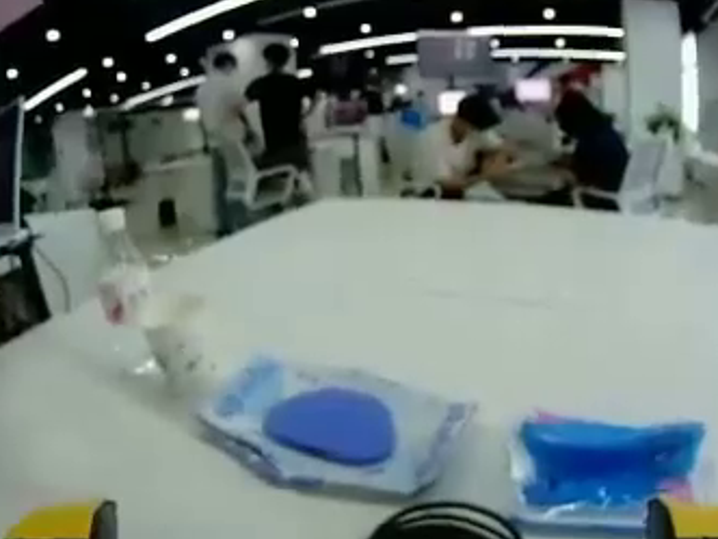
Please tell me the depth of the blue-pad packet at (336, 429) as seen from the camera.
0.34 m
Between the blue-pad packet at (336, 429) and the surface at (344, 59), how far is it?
3.81 m
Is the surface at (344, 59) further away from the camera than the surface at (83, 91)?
Nope
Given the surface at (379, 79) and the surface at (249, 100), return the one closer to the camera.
The surface at (249, 100)
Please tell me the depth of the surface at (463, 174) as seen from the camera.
2.61 m
